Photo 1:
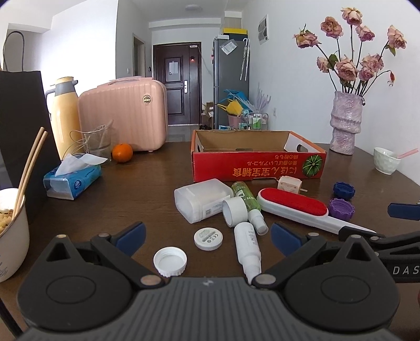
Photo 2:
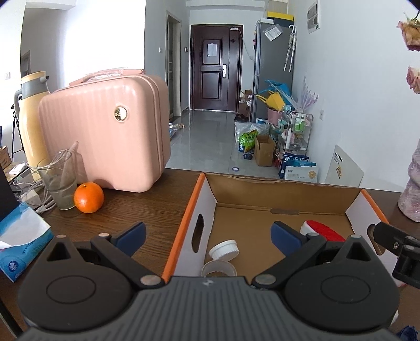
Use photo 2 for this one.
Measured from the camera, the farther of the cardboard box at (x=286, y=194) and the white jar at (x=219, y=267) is the cardboard box.
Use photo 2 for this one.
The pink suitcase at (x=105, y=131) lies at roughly 321 mm from the camera.
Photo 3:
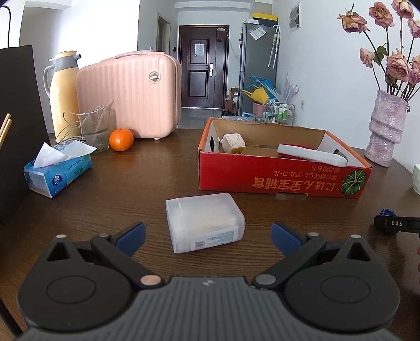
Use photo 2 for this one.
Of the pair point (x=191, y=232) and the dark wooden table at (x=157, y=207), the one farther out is the dark wooden table at (x=157, y=207).
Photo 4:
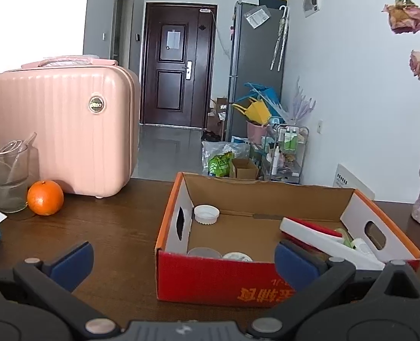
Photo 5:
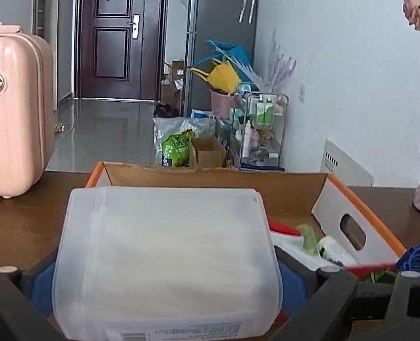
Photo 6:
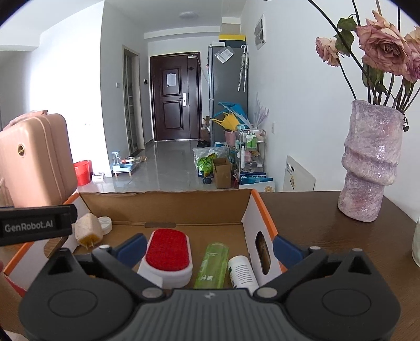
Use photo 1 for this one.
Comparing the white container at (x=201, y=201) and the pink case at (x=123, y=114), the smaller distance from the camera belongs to the white container.
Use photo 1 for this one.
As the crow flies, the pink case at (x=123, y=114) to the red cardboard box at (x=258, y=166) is 439 mm.
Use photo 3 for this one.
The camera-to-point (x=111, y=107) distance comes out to 471 mm.
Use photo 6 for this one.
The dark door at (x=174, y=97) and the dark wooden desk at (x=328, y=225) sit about 4557 mm from each other.
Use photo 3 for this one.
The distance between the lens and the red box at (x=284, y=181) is 306 mm.
